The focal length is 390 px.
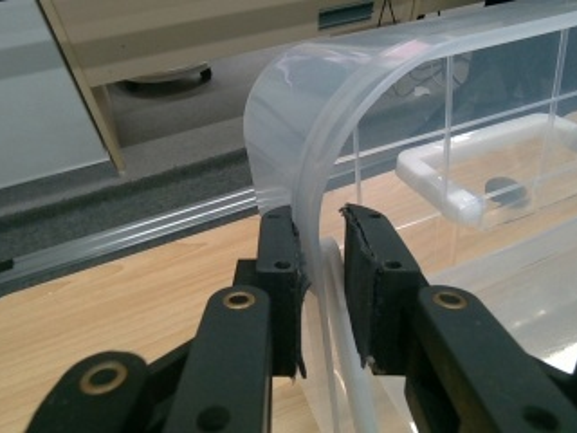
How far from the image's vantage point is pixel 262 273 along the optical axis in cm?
7.9

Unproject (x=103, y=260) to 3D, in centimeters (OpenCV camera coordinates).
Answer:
(-55.9, 13.3, 116.7)

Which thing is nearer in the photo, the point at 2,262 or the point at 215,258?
the point at 215,258

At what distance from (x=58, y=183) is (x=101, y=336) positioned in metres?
1.21

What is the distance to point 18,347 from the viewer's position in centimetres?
33.1

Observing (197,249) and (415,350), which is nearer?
(415,350)

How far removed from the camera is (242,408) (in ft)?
0.16

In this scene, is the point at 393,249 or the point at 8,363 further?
the point at 8,363

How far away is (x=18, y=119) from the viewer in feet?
3.74

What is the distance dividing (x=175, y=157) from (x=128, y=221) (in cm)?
32.6

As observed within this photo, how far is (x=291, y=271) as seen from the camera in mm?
79

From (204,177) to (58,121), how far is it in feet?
1.59

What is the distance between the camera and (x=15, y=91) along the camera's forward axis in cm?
108.8

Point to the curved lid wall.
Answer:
[303,109]

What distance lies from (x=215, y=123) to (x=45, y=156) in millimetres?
630

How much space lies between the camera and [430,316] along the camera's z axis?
0.07 m

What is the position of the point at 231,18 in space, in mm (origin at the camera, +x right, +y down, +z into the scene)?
(-180, -623, 1224)

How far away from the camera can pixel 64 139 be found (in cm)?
123.9
